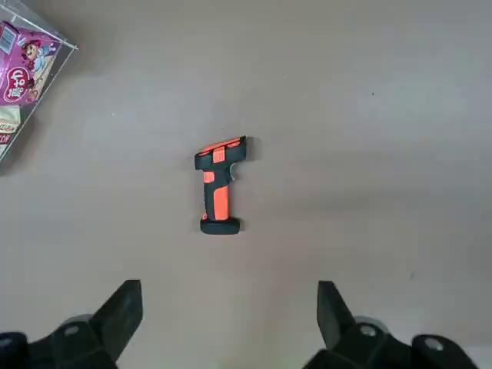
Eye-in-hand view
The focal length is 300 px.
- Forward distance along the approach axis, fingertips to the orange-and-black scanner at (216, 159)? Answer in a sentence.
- Only counting the approach direction, the orange-and-black scanner at (216, 159) is forward of the fingertip plane by 399mm.
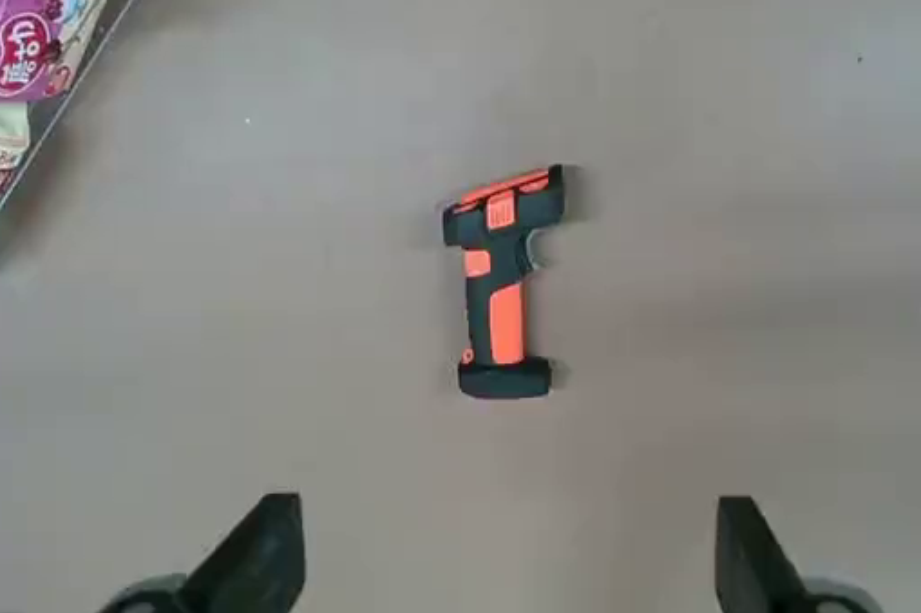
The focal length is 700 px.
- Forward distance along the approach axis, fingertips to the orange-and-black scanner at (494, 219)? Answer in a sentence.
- Only counting the approach direction, the orange-and-black scanner at (494, 219) is forward of the fingertip plane by 396mm.
